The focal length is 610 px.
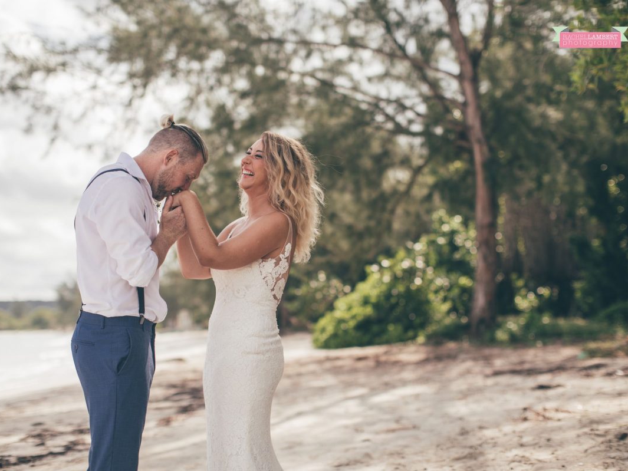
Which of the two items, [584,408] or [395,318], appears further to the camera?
[395,318]

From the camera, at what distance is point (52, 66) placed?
10.5 m

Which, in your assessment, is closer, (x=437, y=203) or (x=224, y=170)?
(x=224, y=170)

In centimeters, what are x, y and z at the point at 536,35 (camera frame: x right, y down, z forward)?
(395, -355, 1078)

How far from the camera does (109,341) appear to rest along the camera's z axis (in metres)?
2.64

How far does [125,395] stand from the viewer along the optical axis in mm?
2638

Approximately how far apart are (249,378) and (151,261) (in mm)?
876

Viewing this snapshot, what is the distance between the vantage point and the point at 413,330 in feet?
46.7

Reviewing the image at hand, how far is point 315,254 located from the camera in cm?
1730

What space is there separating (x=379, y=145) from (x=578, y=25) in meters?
7.86

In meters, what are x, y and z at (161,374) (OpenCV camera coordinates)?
(-2.74, 2.49, 10.99)

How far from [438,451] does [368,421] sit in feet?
4.71

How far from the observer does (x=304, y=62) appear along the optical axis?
12.0 metres

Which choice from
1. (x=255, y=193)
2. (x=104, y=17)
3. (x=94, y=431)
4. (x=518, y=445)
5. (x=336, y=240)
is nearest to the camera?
(x=94, y=431)

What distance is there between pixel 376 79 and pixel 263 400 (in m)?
10.4

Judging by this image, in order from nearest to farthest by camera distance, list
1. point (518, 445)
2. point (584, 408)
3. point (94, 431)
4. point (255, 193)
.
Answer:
1. point (94, 431)
2. point (255, 193)
3. point (518, 445)
4. point (584, 408)

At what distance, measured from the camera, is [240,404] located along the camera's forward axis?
314cm

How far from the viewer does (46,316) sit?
3215 cm

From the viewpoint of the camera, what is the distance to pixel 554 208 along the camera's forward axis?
15.2 meters

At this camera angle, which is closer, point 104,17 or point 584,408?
point 584,408

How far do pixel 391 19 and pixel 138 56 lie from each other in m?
4.74

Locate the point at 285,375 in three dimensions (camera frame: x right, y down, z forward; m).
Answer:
(-0.47, 2.31, 10.06)

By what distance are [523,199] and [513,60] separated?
357 centimetres
